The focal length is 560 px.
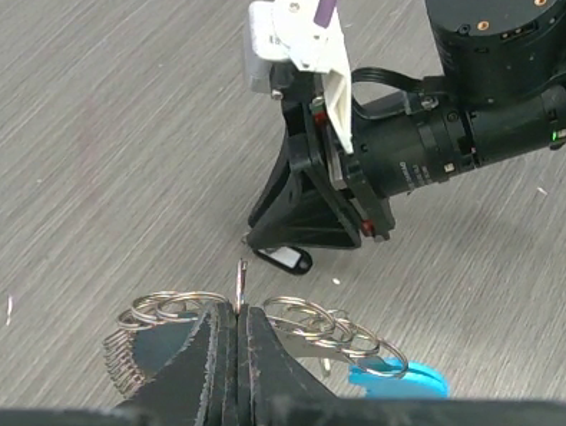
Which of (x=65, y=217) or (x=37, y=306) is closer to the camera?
(x=37, y=306)

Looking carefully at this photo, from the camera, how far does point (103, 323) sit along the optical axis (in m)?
0.39

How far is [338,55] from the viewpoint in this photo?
0.854 feet

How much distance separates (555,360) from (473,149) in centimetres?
18.2

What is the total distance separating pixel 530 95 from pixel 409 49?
0.28 metres

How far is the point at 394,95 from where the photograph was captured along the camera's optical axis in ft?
1.05

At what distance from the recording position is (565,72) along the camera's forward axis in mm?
269

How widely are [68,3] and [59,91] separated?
0.371 feet

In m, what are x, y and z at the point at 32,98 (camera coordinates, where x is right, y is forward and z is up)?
(-0.223, 0.491, 0.102)

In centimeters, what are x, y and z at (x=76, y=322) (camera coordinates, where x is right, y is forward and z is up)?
(-14.7, 38.9, -7.8)

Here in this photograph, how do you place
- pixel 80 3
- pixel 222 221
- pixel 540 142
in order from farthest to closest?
pixel 80 3 > pixel 222 221 > pixel 540 142

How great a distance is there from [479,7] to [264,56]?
9.0 centimetres

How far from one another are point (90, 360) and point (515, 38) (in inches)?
12.44

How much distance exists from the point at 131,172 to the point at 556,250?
0.34 meters

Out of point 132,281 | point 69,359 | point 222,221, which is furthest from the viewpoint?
point 222,221

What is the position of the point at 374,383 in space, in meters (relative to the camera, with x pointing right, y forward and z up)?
(0.031, 0.188, -0.057)

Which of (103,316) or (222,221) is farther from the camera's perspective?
(222,221)

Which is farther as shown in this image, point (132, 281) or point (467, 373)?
point (132, 281)

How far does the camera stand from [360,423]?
0.03m

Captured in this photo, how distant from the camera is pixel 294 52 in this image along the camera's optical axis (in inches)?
9.97

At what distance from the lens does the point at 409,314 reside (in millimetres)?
402

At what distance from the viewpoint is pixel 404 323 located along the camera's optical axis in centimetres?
39.9

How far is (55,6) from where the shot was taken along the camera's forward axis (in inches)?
21.63
